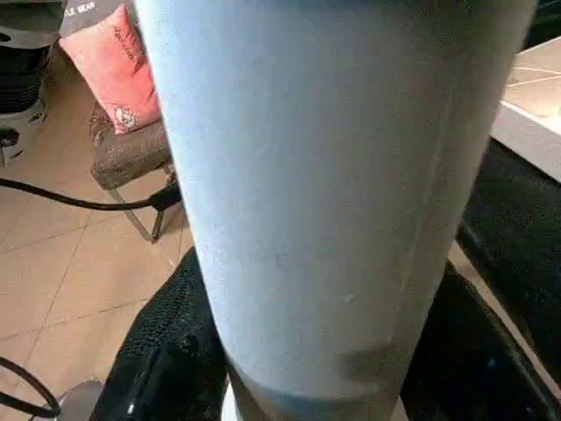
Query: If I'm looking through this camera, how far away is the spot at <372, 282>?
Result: Roughly 5.1cm.
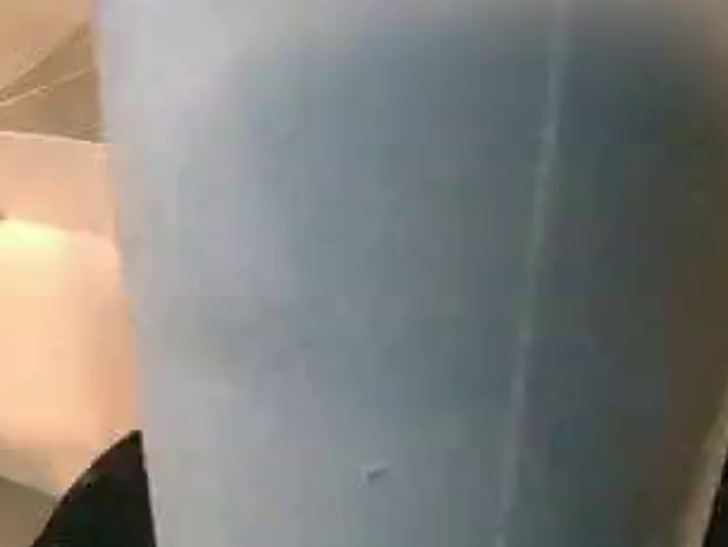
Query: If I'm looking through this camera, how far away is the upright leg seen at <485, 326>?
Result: Roughly 5.2cm.
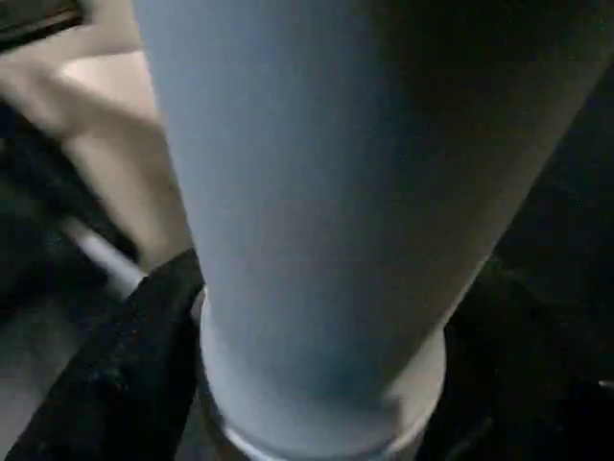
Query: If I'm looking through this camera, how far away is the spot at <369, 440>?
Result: Roughly 7.1cm.
